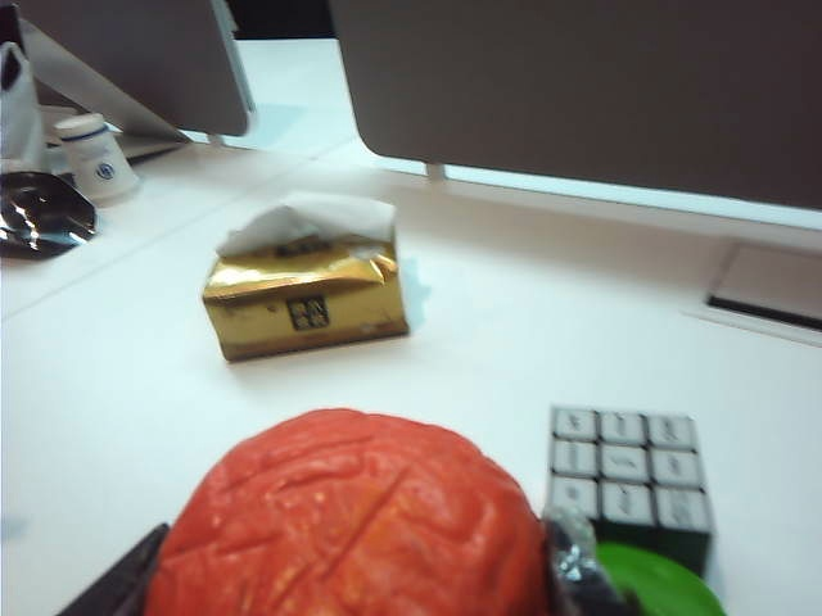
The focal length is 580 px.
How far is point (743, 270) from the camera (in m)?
0.430
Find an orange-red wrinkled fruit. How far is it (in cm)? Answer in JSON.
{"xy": [341, 512], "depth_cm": 8.3}
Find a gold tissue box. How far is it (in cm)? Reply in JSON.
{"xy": [306, 294], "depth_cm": 39.5}
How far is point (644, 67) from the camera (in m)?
0.460
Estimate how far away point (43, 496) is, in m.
0.339
